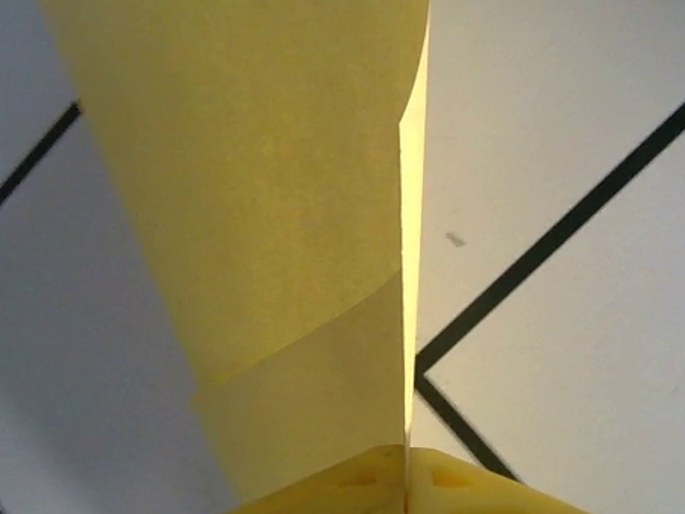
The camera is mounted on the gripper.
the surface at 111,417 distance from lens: 14.2 centimetres.
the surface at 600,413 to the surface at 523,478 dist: 1.9 centimetres.
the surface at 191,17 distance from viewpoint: 13.3 centimetres.
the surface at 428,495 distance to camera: 7.4 centimetres.
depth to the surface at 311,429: 12.2 centimetres.
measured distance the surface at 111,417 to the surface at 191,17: 9.2 centimetres.
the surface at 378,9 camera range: 12.5 centimetres.
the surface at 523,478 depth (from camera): 11.2 centimetres.
